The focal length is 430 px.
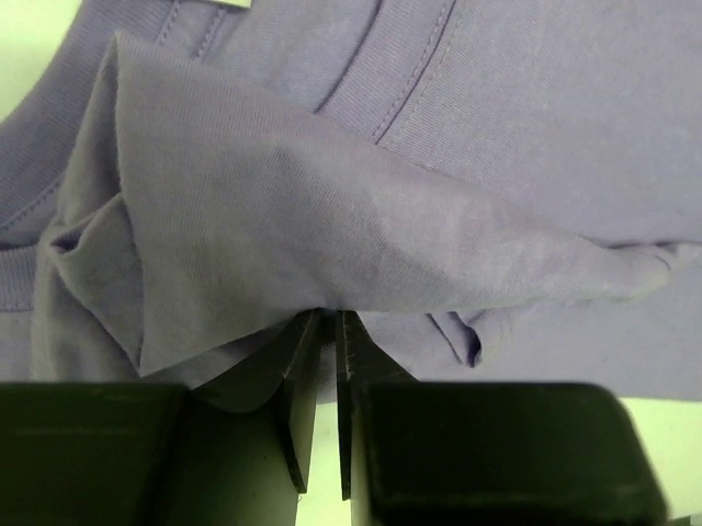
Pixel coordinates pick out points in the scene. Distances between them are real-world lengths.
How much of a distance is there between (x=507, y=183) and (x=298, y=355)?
0.100 m

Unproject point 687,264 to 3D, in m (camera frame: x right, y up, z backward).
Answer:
(0.161, 0.001, -0.199)

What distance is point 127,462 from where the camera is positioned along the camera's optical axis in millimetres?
32

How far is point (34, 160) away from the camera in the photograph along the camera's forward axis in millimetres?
104

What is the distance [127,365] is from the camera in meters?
0.134

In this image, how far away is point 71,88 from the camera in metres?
0.100

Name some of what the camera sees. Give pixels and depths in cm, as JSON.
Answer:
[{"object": "lavender cloth", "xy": [330, 197], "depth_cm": 12.2}]

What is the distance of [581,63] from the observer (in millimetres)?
141

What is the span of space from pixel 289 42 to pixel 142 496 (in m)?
0.111

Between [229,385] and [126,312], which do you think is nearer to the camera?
[229,385]

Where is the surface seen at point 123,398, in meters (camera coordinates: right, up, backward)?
(-0.017, -0.010, -0.034)

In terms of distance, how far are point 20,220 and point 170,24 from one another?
0.204ft

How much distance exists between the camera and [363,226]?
0.418 feet

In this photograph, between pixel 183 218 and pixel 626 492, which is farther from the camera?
pixel 183 218

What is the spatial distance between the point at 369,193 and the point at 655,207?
13.1 centimetres

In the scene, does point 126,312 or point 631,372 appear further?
point 631,372

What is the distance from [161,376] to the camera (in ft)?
0.457

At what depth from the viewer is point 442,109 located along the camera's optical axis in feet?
0.441
